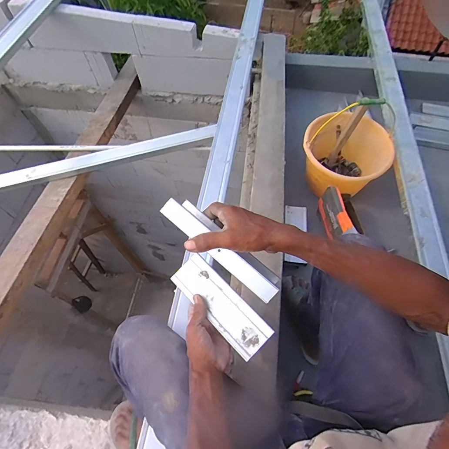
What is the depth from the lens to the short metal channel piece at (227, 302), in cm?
56.4
